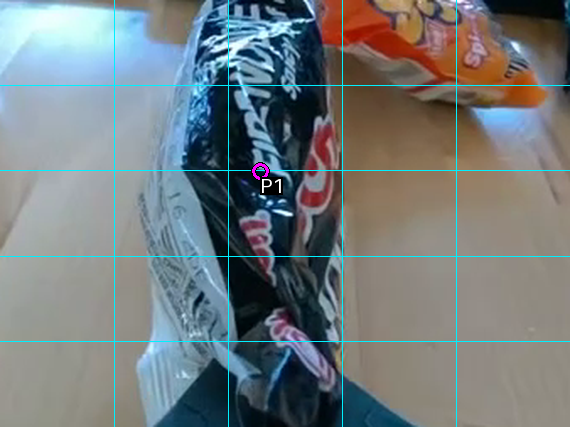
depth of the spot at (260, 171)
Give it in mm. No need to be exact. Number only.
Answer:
97
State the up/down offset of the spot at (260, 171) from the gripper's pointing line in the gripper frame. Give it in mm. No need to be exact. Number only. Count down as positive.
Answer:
-37
